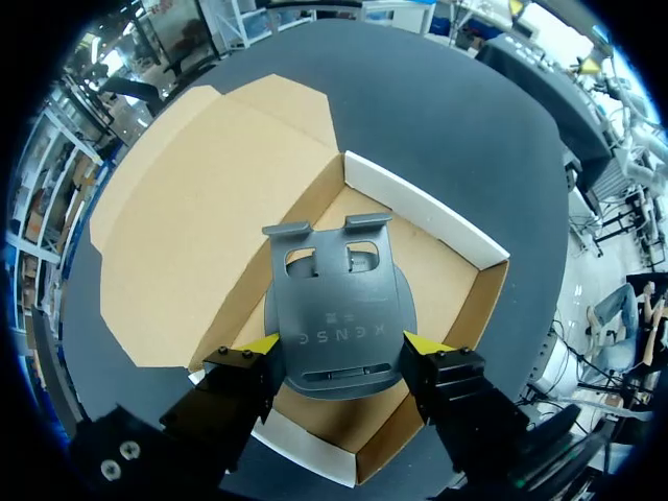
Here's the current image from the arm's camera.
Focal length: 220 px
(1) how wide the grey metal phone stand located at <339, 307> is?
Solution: About 8.3 centimetres.
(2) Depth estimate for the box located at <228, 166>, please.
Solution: About 13.2 centimetres.
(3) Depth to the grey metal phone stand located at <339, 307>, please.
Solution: About 10.6 centimetres.
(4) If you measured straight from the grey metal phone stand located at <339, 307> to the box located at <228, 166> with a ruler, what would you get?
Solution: About 12.4 centimetres.
